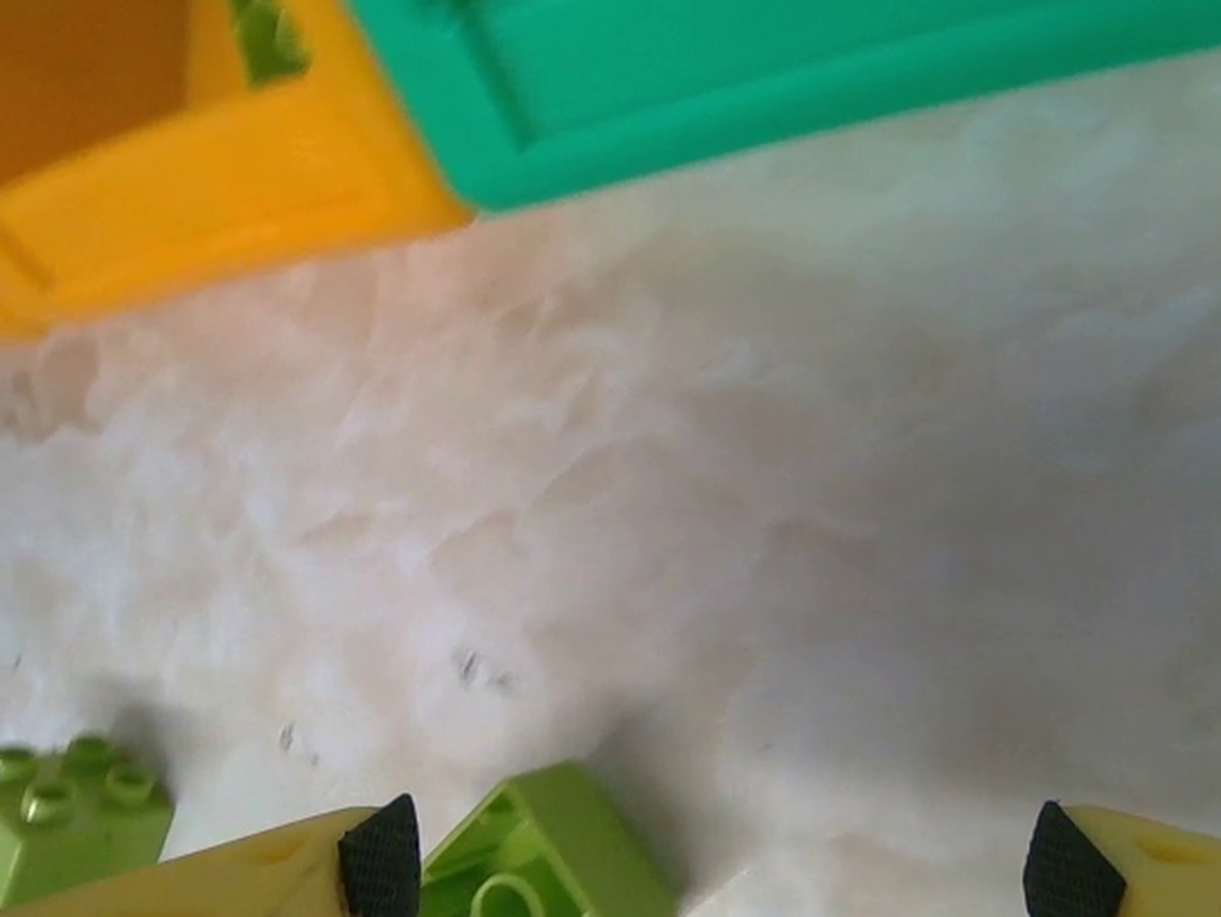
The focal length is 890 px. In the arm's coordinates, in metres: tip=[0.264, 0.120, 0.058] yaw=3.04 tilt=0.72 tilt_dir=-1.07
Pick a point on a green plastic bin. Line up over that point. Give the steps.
Green plastic bin: pixel (557, 79)
Going straight down, the gripper lands at: (857, 779)
Gap right in the picture ≈ -0.026 m
Gap up in the picture ≈ 0.099 m
Picture right, in the arm's axes = (cos(yaw), sin(yaw)) = (cos(3.04), sin(3.04)) = (-0.995, 0.101)
Picture up, in the arm's axes = (-sin(yaw), cos(yaw)) = (-0.101, -0.995)
Move = gap right × picture right + gap up × picture up = -0.026 × (-0.995, 0.101) + 0.099 × (-0.101, -0.995) = (0.016, -0.101) m
Target = tip + move = (0.264, 0.120) + (0.016, -0.101) = (0.280, 0.019) m
Distance to move = √(0.016² + (-0.101)²) = 0.102 m
Lined up to begin with (within 0.02 m)? 0.102 ≥ 0.02, so no
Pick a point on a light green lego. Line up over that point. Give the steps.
Light green lego: pixel (79, 816)
Going straight down, the gripper lands at: (857, 779)
Gap right in the picture ≈ -0.164 m
Gap up in the picture ≈ -0.016 m
Picture right, in the arm's axes = (cos(yaw), sin(yaw)) = (cos(3.04), sin(3.04)) = (-0.995, 0.101)
Picture up, in the arm's axes = (-sin(yaw), cos(yaw)) = (-0.101, -0.995)
Move = gap right × picture right + gap up × picture up = -0.164 × (-0.995, 0.101) + (-0.016) × (-0.101, -0.995) = (0.165, -0.001) m
Target = tip + move = (0.264, 0.120) + (0.165, -0.001) = (0.429, 0.119) m
Distance to move = √(0.165² + (-0.001)²) = 0.165 m
Lined up to begin with (within 0.02 m)? 0.165 ≥ 0.02, so no
